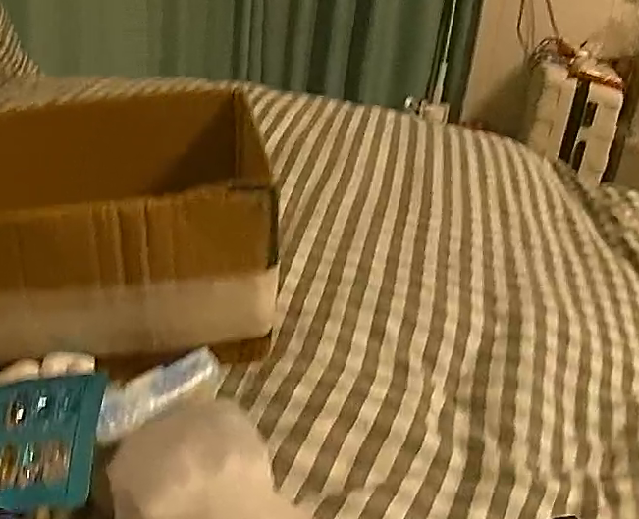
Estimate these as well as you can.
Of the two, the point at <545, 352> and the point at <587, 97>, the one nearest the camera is the point at <545, 352>.
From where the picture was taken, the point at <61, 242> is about 10.6 inches away.
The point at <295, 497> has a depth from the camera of 10.3 inches.
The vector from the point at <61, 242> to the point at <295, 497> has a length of 6.4 inches.
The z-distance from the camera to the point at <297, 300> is 15.5 inches.
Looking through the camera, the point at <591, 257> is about 19.5 inches away.
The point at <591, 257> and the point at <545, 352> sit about 6.5 inches from each other.
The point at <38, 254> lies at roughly 10.6 inches from the camera.
